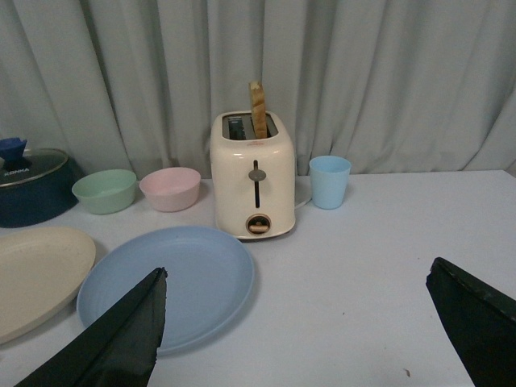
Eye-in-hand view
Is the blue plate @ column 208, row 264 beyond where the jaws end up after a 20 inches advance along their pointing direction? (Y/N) N
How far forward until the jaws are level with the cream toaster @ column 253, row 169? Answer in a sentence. Looking down the gripper's axis, the fingertips are behind the cream toaster @ column 253, row 169 by 0.34 metres.
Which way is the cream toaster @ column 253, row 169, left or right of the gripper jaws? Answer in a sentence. The lateral correction needed for the cream toaster @ column 253, row 169 is to the left.
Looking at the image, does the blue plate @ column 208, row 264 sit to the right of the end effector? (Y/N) N
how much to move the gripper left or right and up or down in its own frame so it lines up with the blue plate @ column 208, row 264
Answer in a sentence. The in-plane displacement from the gripper axis to the blue plate @ column 208, row 264 amounts to 0.08 metres to the left and 0.26 metres down.
